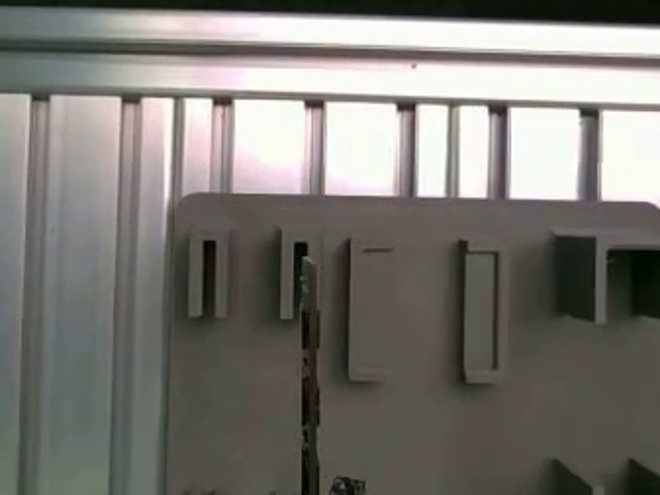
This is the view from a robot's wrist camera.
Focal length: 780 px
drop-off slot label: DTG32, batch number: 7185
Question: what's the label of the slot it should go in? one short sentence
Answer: the slot label is DTG32.

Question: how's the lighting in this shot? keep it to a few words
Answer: bright glare up top, dim fixture

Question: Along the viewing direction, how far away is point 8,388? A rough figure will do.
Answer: Somewhere near 323 millimetres.

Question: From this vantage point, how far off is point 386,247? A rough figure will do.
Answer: I'd estimate 318 millimetres.

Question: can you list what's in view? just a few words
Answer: grey slotted fixture, thin upright board, ridged metal surface

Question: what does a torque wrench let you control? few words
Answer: how tightly a bolt is turned

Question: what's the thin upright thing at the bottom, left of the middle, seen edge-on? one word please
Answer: board

